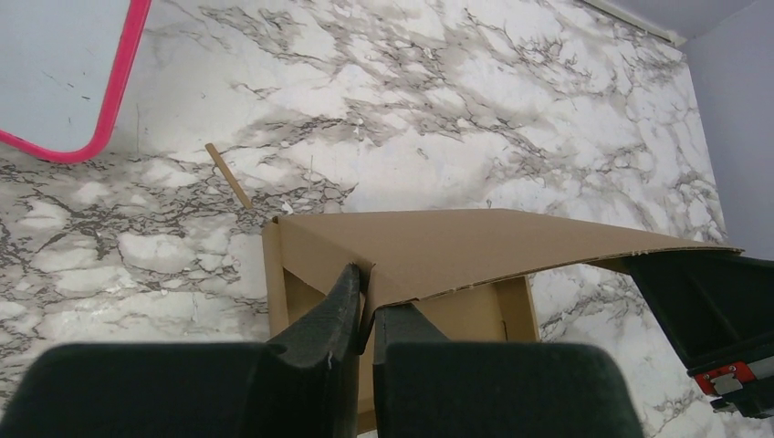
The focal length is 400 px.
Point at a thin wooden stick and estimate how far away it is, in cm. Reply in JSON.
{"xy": [211, 146], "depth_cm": 25.9}
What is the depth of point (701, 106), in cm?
63.1
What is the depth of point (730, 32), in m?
0.613
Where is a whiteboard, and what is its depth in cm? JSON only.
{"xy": [66, 64], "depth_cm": 17.2}
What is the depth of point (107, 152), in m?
0.231
